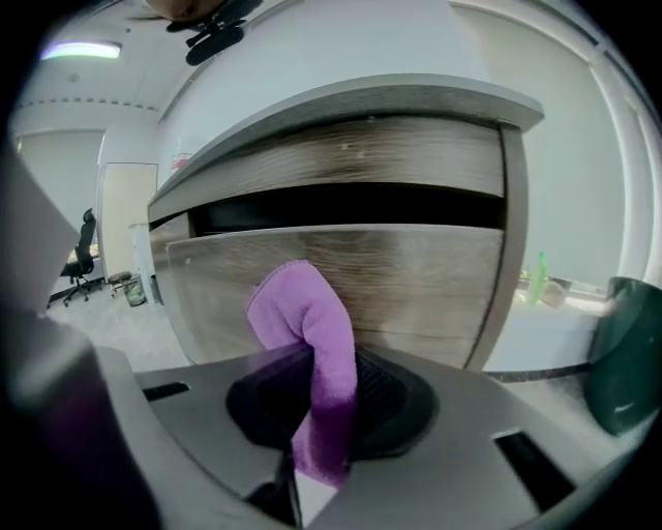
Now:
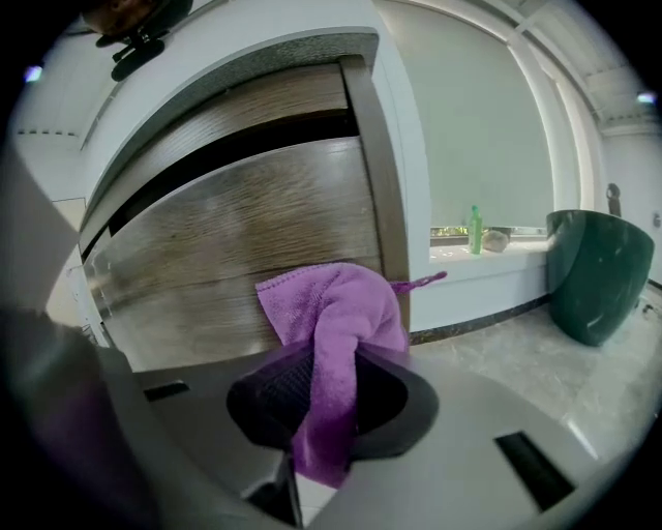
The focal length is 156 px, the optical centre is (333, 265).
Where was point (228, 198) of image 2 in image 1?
[366, 259]
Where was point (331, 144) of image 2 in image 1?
[478, 233]
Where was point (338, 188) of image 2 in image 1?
[471, 279]
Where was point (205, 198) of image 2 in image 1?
[338, 249]
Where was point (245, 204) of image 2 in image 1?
[384, 271]
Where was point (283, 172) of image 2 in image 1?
[430, 251]
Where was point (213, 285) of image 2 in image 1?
hidden
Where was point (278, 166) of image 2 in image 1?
[427, 243]
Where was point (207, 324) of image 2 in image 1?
hidden
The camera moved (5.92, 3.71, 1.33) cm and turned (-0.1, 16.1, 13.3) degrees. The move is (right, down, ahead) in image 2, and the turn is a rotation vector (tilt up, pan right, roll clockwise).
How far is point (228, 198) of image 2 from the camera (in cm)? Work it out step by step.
Match in image 1: (366, 259)
Lens distortion: too large to triangulate
Depth by eye ≈ 8.4 cm
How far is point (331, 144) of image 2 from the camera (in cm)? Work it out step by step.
Match in image 1: (478, 233)
Lens distortion: too large to triangulate
Depth by eye ≈ 8.2 cm
